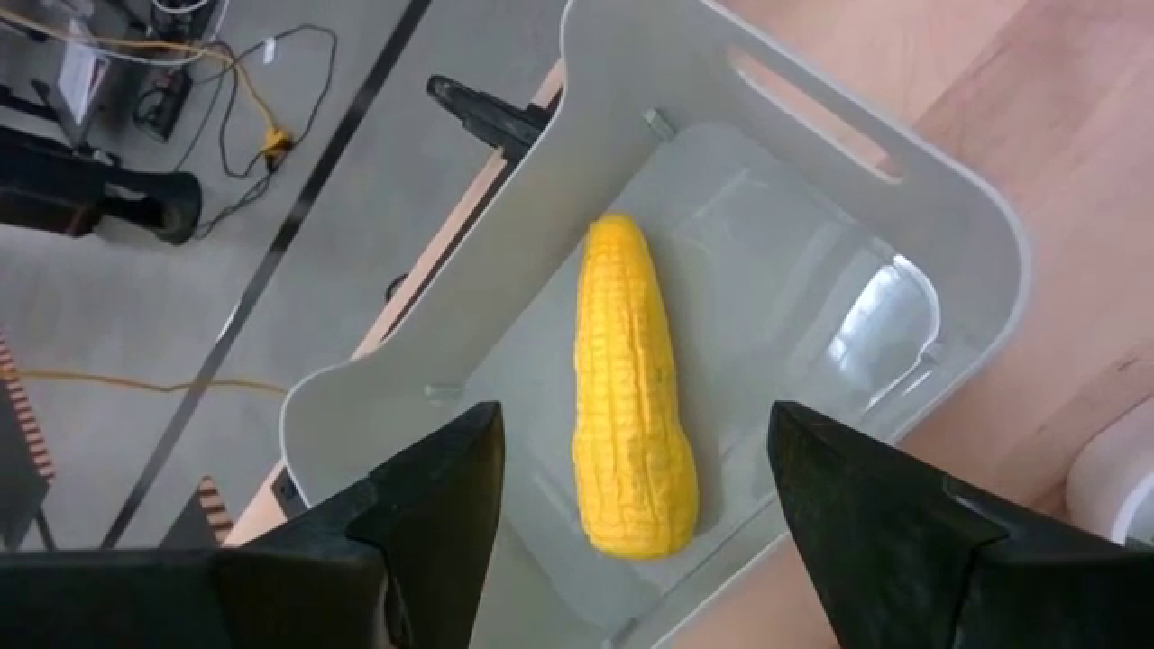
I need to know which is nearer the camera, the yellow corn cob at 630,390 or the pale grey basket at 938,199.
pale grey basket
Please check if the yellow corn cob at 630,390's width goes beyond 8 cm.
no
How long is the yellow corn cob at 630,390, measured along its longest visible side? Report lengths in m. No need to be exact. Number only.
0.12
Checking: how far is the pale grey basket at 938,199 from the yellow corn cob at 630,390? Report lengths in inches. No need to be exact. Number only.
4
